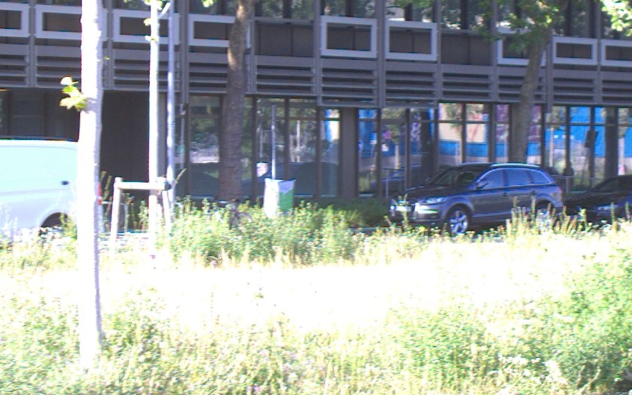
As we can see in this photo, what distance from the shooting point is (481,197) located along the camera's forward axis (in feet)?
172

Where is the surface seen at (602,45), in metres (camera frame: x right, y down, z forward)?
(9.16, -4.82, 70.67)

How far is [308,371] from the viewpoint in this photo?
11524 mm

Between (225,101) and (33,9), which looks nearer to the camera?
(33,9)

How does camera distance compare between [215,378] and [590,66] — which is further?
[590,66]

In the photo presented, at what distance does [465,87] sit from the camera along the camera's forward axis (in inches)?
2554

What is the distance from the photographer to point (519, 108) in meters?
69.2

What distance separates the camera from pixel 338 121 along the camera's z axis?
207 ft

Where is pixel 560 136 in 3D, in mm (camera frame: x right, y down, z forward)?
(7735, -1911, 69942)

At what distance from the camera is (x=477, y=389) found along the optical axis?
11.4 metres

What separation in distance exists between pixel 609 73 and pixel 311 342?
56536 millimetres

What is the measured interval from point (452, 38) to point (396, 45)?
7.84 feet

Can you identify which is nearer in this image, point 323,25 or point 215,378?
point 215,378

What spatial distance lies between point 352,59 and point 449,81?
4.97 metres

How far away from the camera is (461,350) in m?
11.5

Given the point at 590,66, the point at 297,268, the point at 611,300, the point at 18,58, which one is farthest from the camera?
the point at 590,66

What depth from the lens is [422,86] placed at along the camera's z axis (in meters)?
63.6

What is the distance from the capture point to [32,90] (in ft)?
193

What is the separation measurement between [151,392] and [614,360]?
8.40ft

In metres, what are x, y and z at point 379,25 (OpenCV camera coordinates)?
(1.83, -4.97, 64.00)

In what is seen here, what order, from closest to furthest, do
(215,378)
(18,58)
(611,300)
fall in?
(215,378), (611,300), (18,58)

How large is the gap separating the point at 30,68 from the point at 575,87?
21142 mm

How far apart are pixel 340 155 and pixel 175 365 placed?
52.2 meters
